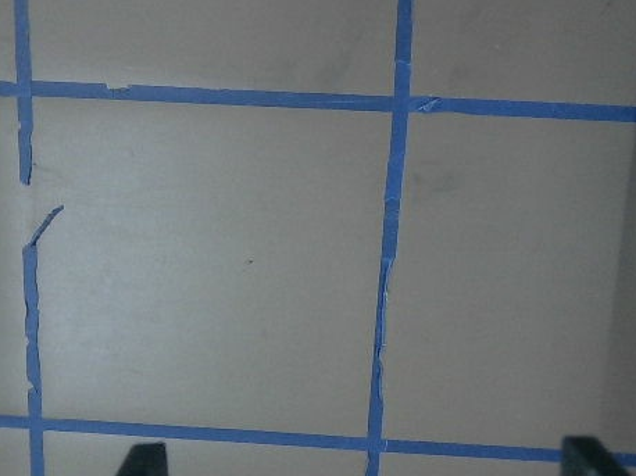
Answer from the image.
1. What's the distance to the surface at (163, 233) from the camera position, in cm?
Roughly 43.8cm from the viewpoint.
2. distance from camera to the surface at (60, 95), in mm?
It's 419mm away.
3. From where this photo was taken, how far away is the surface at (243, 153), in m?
Around 0.423m.
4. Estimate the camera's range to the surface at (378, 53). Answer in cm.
The depth is 40.5cm.
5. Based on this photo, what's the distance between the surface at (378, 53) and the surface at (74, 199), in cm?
It comes to 22.5cm.
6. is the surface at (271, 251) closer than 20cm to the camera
No.
